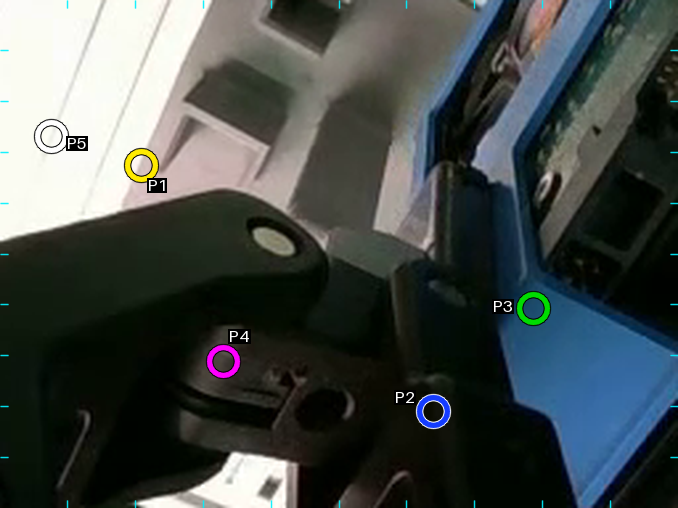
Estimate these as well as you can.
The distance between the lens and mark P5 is 48.6 centimetres.
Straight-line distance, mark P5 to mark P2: 41.9 centimetres.
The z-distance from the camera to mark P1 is 47.6 centimetres.
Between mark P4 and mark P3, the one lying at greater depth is mark P3.
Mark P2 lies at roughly 9.4 centimetres from the camera.
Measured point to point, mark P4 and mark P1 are 37.5 centimetres apart.
